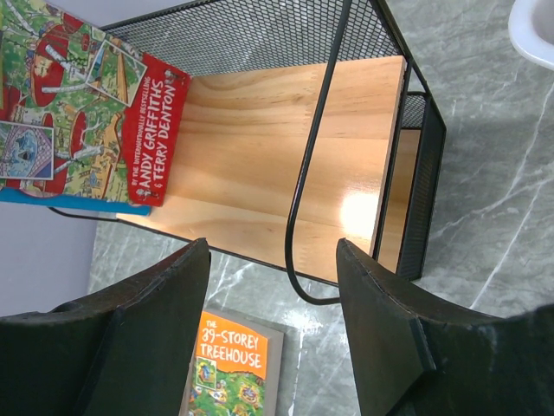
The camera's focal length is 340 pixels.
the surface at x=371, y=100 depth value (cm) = 22
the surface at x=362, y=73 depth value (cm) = 23
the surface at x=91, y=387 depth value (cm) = 6
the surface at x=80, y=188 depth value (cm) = 27
